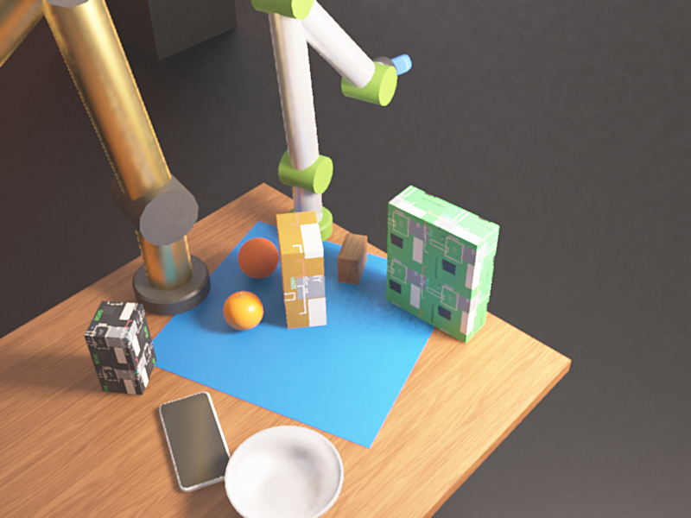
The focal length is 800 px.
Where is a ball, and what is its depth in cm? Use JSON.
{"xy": [258, 257], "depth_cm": 136.7}
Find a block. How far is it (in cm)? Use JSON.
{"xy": [351, 259], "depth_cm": 136.3}
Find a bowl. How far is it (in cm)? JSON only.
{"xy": [284, 474], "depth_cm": 110.8}
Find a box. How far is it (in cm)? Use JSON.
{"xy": [121, 347], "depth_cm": 115.1}
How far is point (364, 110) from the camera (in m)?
3.046
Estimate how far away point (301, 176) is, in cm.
139.0
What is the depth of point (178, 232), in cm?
126.1
